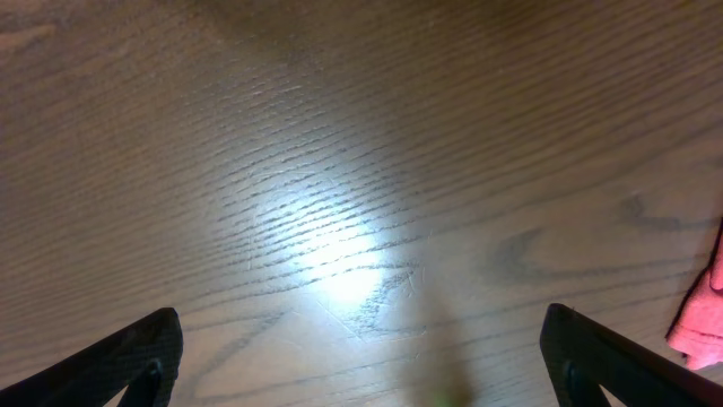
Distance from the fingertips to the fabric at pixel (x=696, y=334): 10.7 in.
